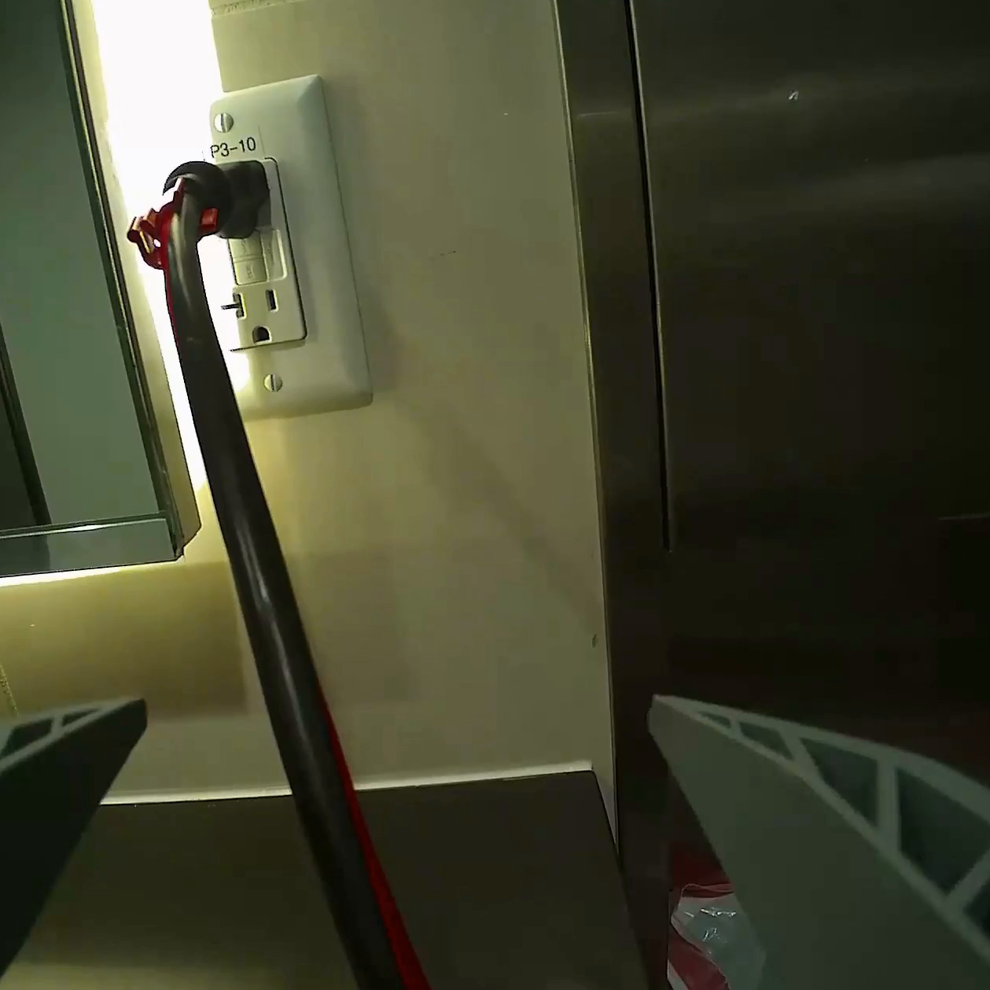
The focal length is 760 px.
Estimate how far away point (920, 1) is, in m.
0.238
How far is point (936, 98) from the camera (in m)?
0.249
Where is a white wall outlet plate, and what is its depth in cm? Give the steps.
Location: (281, 285)
Opposite edges: (248, 89), (301, 413)
Size in the image = √((301 − 248)² + (413 − 89)²) = 328 px
Physical size ≈ 12.1 cm
Distance from the camera = focal length × physical size / size in the image = 760 × 12.1 / 328 = 28.0 cm
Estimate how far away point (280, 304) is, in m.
0.285
